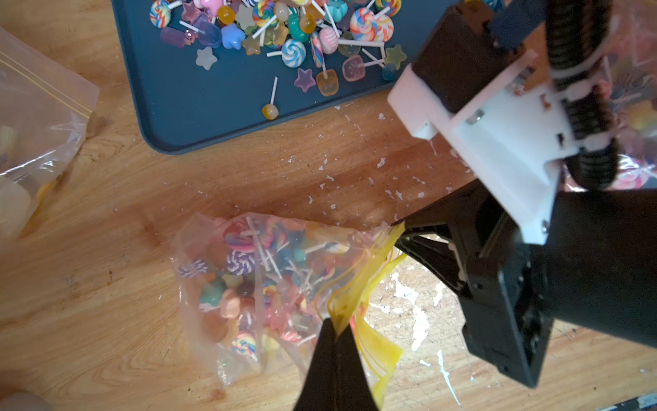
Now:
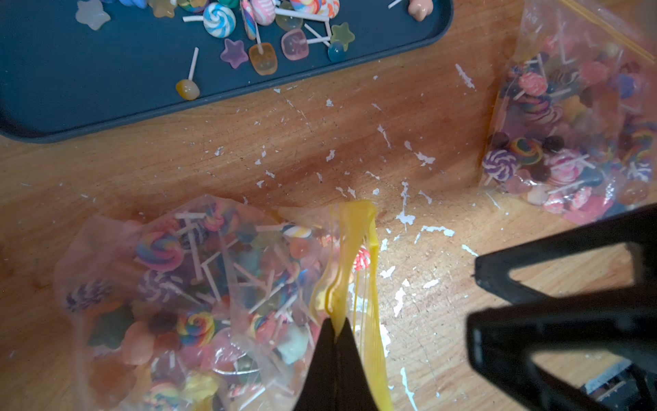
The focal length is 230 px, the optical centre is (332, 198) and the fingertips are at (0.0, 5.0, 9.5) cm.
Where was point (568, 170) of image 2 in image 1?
[629, 180]
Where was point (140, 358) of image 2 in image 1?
[231, 314]
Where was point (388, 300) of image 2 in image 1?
[429, 290]
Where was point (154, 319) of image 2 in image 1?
[239, 287]
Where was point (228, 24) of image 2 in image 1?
[300, 56]
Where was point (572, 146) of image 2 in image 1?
[637, 154]
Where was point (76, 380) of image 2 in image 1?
[191, 324]
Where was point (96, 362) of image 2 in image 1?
[203, 313]
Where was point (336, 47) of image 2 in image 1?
[389, 68]
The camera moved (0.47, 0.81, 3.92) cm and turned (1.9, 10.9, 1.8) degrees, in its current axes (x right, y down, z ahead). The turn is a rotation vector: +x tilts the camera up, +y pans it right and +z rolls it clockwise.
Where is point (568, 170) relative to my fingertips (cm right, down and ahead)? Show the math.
In image 1: (629, 180)
Lens distortion: small
Without the rotation = (629, 180) rotated by (-1.9, -10.9, -1.8) degrees = (533, 183)
Disparity in x = 533 − 568 = -35 px
Pixels from centre = 533 − 332 = 201 px
Depth = (focal length × move right − pixels from centre × move ahead) / disparity = (230 × 0.47 − 201 × 3.92) / (-35) = (108.1 − 787.92) / (-35) = -679.82 / (-35) = 19.4 cm
Right of the camera ≈ 20.0 cm
Down from the camera ≈ -2.2 cm
Offset = (right, down, depth) − fingertips = (20.0, -2.2, 19.4) − (0.0, 5.0, 9.5) = (20.0, -7.2, 9.9) cm
Would closing now pinch that exact spot? no
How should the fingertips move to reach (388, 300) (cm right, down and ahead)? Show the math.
In image 1: (429, 290)
Lens distortion: small
Without the rotation = (429, 290) rotated by (-1.9, -10.9, -1.8) degrees = (384, 291)
Disparity in y = 291 − 300 = -9 px, too small to triangulate
Depth ≈ 19.7 cm
Right of the camera ≈ 4.8 cm
Down from the camera ≈ 8.1 cm
Offset = (right, down, depth) − fingertips = (4.8, 8.1, 19.7) − (0.0, 5.0, 9.5) = (4.8, 3.1, 10.2) cm
Would closing now pinch that exact spot? no
